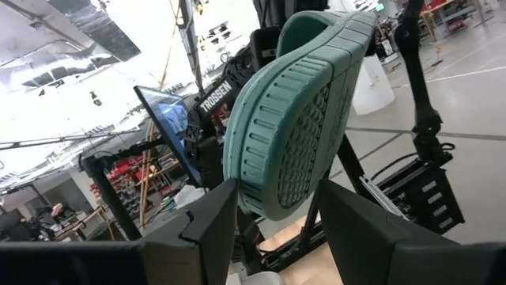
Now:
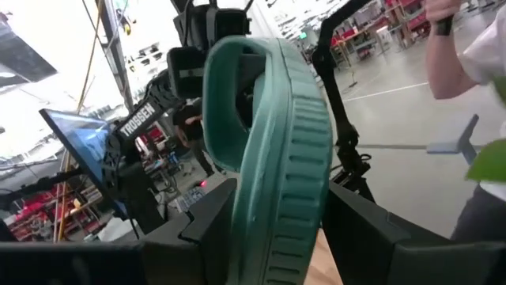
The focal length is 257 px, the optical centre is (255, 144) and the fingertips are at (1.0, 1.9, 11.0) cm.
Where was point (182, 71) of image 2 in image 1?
[264, 51]
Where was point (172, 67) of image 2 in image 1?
[255, 48]
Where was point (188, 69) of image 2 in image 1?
[270, 49]
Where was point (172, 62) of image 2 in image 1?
[255, 42]
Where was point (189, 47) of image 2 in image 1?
[271, 28]
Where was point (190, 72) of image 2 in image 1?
[271, 52]
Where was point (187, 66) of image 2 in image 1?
[269, 47]
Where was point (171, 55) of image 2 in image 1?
[254, 37]
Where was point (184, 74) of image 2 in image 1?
[266, 53]
